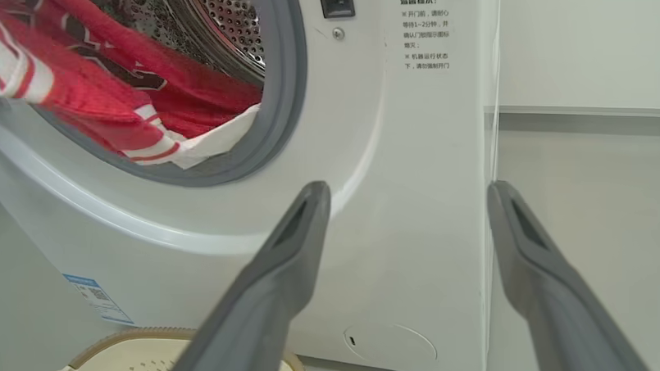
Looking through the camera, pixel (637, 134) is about 76.0 cm away.
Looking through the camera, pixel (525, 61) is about 72.6 cm away.
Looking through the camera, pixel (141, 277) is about 49.7 cm away.
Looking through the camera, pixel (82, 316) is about 69.1 cm away.
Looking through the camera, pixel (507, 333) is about 49.2 cm away.
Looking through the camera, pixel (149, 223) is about 44.7 cm away.
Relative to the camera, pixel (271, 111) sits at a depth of 30.8 cm.
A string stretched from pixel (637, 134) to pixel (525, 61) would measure 30.5 cm.
